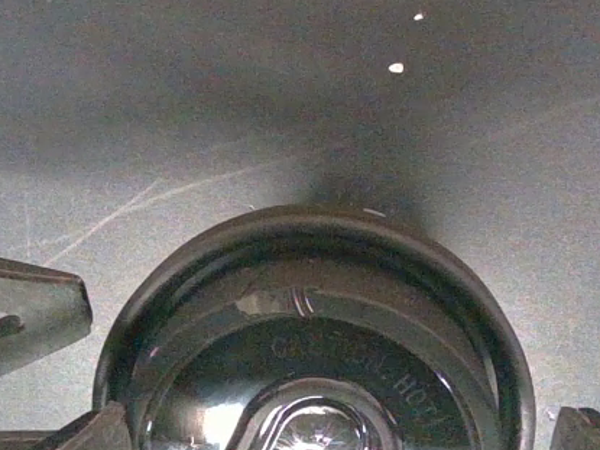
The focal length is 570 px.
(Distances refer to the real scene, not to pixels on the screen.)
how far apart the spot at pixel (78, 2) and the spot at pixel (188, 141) 62mm
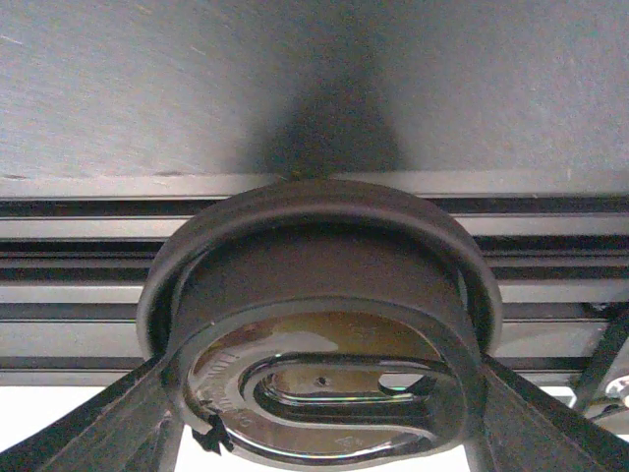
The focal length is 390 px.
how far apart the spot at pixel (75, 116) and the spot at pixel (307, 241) 85mm
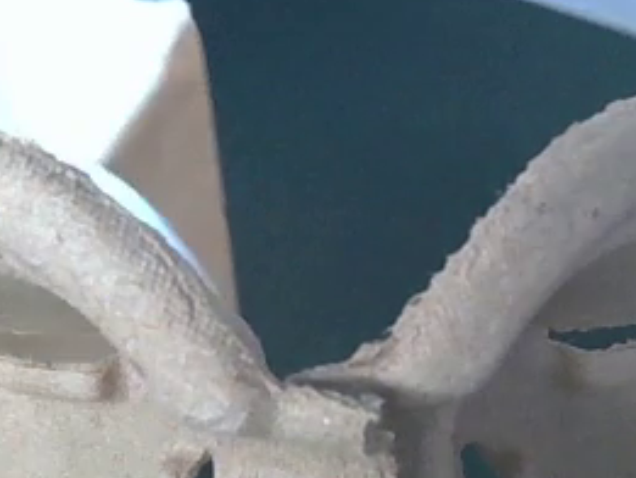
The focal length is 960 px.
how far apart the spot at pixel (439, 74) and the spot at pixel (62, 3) 371mm
